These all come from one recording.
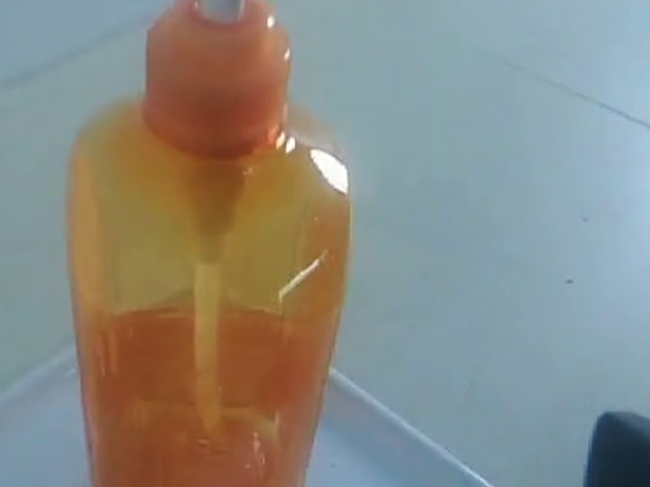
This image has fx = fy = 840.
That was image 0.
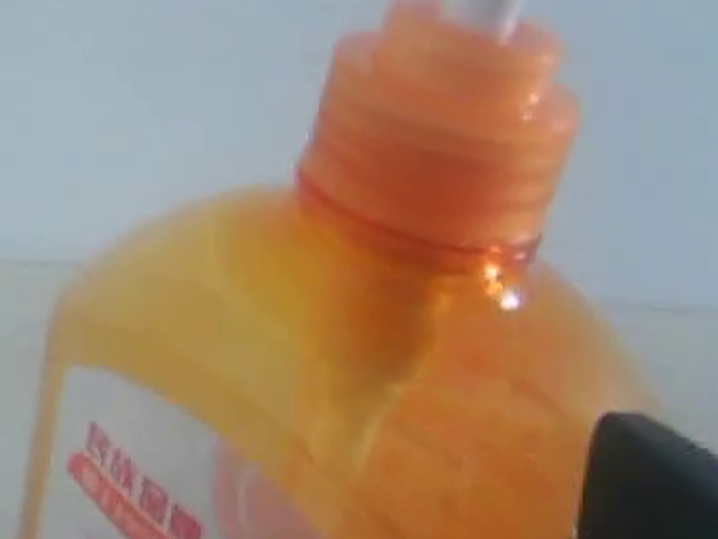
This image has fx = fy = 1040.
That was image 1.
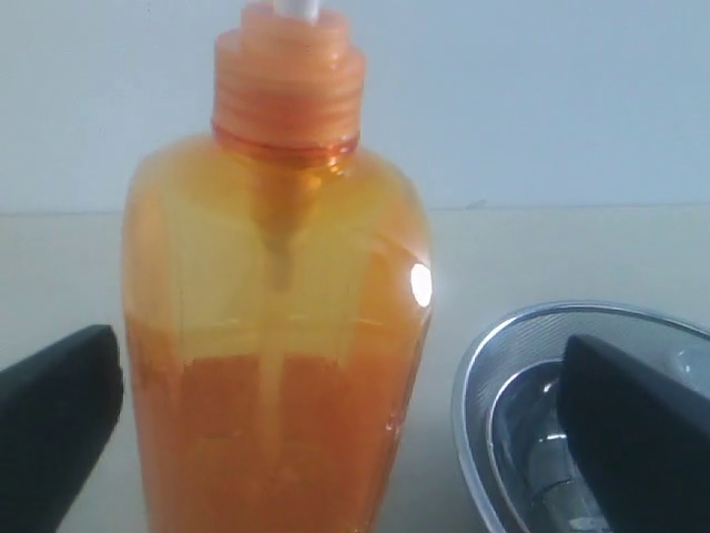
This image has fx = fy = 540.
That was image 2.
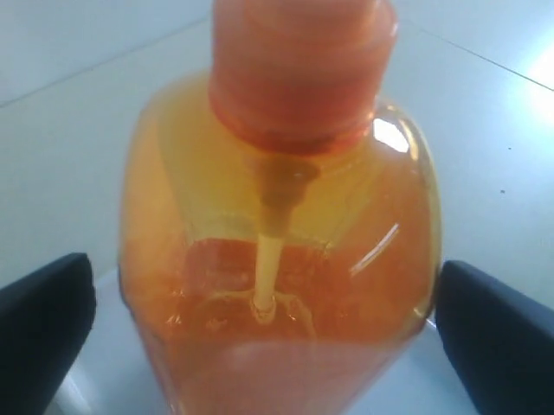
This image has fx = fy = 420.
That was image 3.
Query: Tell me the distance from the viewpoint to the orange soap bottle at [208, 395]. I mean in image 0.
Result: 25 cm.
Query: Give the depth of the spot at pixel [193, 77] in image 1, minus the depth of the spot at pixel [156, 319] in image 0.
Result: 28 cm.
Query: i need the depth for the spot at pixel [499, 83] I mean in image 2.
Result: 50 cm.
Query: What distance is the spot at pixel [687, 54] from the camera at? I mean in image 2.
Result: 53 cm.
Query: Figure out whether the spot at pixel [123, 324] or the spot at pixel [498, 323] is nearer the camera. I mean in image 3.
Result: The spot at pixel [498, 323].
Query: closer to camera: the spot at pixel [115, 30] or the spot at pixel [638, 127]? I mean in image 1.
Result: The spot at pixel [115, 30].
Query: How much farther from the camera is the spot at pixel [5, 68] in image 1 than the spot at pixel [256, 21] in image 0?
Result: 28 cm.
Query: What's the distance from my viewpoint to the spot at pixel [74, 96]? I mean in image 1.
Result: 49 cm.
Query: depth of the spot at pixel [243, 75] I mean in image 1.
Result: 51 cm.
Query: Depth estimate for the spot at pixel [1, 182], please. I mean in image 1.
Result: 51 cm.
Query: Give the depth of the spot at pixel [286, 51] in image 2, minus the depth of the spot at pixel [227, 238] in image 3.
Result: 12 cm.
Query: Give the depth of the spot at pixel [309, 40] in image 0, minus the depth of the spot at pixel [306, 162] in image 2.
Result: 19 cm.
